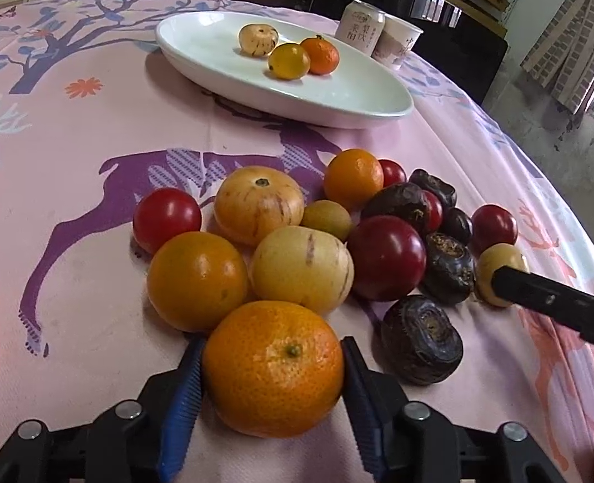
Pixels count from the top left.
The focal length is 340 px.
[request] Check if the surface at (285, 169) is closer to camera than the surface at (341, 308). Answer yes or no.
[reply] no
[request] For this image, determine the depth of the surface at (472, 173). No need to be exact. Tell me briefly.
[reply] 13 in from the camera.
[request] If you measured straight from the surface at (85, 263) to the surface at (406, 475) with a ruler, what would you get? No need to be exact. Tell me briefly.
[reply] Around 6 in, point to point.
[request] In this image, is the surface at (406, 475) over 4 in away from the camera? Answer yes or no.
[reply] no
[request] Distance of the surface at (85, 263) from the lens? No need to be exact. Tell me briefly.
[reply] Depth: 5 in.
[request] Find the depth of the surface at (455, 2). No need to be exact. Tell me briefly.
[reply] Maybe 42 in.
